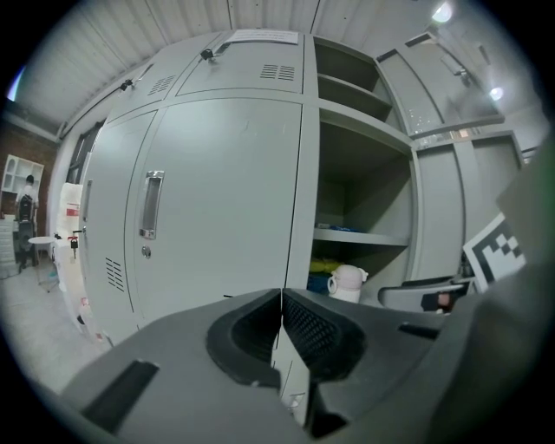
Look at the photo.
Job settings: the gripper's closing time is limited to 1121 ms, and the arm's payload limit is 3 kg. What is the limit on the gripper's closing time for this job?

1121 ms

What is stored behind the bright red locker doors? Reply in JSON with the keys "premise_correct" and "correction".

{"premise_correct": false, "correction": "The locker doors are grey, not bright red, and what is behind the closed ones can't be seen."}

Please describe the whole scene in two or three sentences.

A wide-angle view shows a tall grey metal cabinet with closed doors on the left and open shelves on the right, where a white item and something yellow can be seen. Black gripper fingers reach in from the bottom, and a black-and-white patterned marker is at the right. Far off on the left, a person in dark clothing stands near a small round table.

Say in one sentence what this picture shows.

A gripper is in front of a grey metal locker cabinet, with some doors closed and an open section on the right holding a few items on its shelves.

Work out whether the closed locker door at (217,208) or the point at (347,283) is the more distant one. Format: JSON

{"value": "point at (347,283)"}

